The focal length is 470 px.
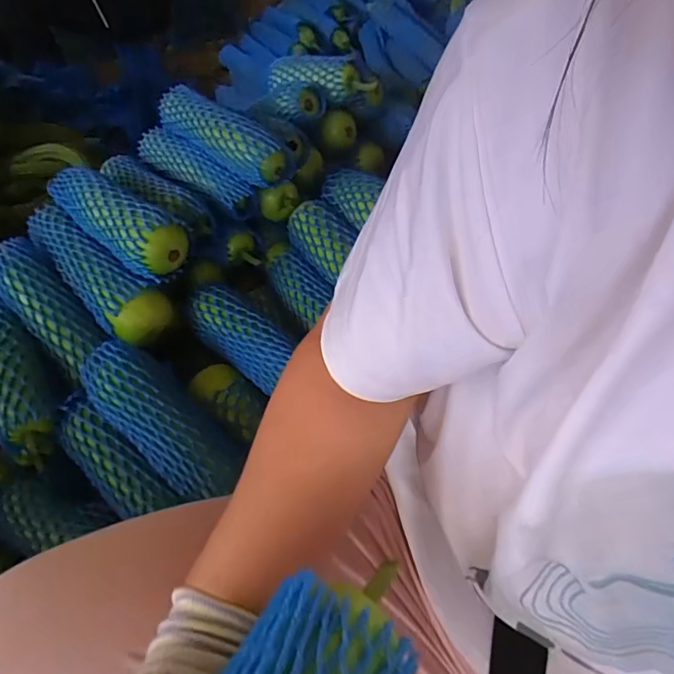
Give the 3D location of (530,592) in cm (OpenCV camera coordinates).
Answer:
(9.0, 11.8, 21.9)

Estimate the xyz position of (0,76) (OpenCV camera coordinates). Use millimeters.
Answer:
(-908, -703, 1276)

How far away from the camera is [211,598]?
242mm

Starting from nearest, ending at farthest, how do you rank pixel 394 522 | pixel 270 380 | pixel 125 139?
pixel 394 522 < pixel 270 380 < pixel 125 139

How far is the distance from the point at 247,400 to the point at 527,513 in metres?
0.369

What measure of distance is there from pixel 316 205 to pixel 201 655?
1.722ft

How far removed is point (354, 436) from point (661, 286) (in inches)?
6.89

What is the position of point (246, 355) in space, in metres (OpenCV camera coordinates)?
(-0.101, 0.021, 0.529)

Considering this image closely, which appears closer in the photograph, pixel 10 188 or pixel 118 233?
pixel 118 233

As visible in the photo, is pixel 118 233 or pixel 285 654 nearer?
pixel 285 654

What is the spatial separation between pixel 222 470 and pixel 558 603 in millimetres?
329

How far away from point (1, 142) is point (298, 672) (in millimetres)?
1359

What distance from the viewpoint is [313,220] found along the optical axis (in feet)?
2.020

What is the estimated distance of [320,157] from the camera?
2.391 ft

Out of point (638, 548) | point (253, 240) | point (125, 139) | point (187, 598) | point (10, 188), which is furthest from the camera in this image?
point (125, 139)

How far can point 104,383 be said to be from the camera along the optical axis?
18.84 inches

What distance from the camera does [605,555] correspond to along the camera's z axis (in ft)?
0.607

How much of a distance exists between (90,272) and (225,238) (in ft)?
0.570

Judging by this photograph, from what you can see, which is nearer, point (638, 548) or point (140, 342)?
point (638, 548)

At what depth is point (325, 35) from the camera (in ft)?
3.584

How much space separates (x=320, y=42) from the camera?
1.092m

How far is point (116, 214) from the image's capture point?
0.543m

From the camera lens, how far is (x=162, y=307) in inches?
22.06
